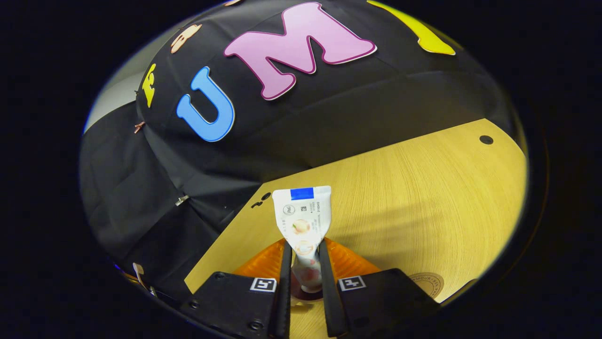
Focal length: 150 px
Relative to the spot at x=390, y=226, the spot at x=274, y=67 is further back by 0.098 metres.
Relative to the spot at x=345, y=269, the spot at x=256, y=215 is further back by 0.470 metres.
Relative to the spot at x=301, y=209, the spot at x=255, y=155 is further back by 0.476 metres.
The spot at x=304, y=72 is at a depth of 0.318 metres.
